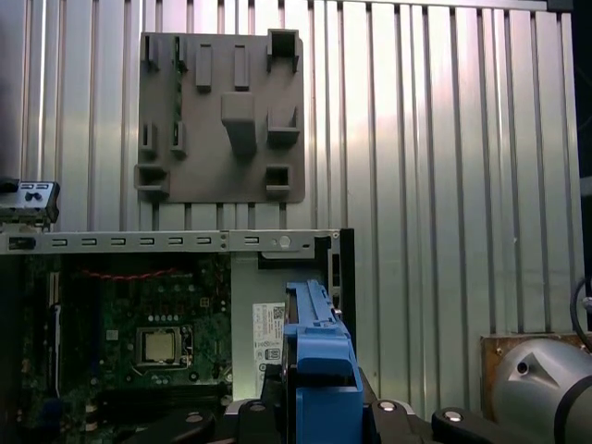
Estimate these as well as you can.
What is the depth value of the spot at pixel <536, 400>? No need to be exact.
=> approximately 16 in
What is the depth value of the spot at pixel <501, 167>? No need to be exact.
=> approximately 20 in
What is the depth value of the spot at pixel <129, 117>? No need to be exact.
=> approximately 18 in
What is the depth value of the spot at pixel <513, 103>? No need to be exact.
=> approximately 20 in
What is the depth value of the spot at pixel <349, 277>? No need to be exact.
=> approximately 12 in
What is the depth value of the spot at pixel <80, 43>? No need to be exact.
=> approximately 18 in
